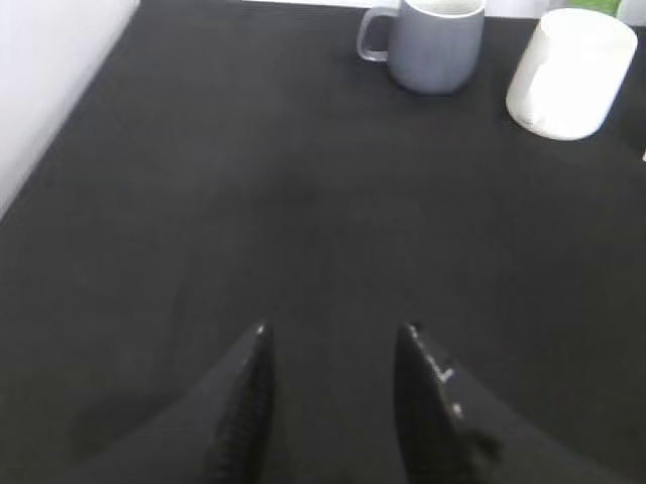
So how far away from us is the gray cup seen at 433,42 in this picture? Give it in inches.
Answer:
18.0 inches from the camera.
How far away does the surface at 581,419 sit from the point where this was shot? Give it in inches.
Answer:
Looks like 11.2 inches.
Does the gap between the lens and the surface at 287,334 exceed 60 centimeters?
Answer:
no
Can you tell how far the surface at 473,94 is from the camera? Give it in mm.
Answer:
I'd estimate 499 millimeters.
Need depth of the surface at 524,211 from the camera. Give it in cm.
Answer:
I'd say 39.3 centimeters.
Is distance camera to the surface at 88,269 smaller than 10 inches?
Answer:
no
